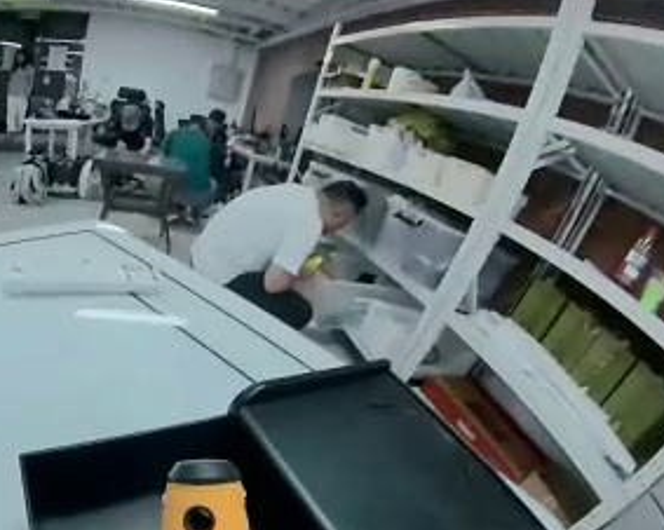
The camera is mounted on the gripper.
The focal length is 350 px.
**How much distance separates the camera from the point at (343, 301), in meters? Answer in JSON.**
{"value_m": 2.057}

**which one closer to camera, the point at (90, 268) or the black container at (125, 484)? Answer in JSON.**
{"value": "black container at (125, 484)"}

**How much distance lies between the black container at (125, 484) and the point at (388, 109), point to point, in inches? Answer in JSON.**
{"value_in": 108.5}

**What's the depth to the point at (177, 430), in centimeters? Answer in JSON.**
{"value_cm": 14.5}

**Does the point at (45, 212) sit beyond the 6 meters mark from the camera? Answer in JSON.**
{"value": false}

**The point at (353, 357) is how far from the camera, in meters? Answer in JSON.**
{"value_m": 2.042}

